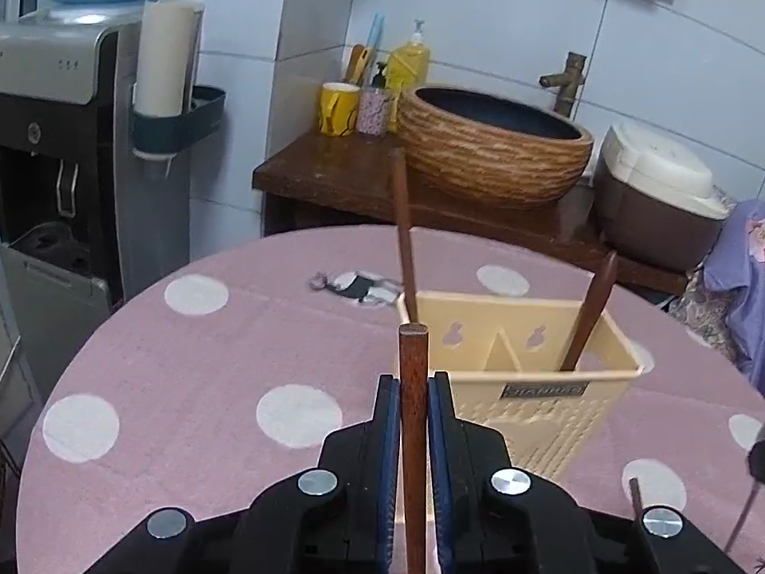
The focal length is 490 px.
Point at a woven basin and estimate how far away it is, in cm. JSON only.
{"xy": [485, 147], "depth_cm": 76.1}
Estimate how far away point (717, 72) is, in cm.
99.6
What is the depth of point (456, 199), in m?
0.845
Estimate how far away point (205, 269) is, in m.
0.524
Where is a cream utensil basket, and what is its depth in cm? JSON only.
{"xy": [499, 349], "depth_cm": 31.2}
